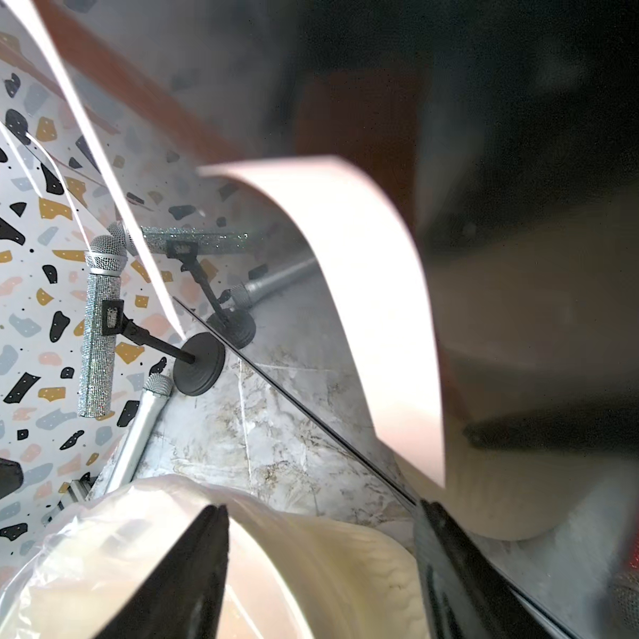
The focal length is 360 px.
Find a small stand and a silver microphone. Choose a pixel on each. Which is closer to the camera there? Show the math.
Small stand: pixel (201, 358), depth ≈ 65.6 cm
Silver microphone: pixel (105, 256), depth ≈ 47.9 cm
Depths: 47.9 < 65.6
Answer: silver microphone
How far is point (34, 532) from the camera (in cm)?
67.6
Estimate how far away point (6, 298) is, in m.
0.548
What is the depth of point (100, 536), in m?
0.231
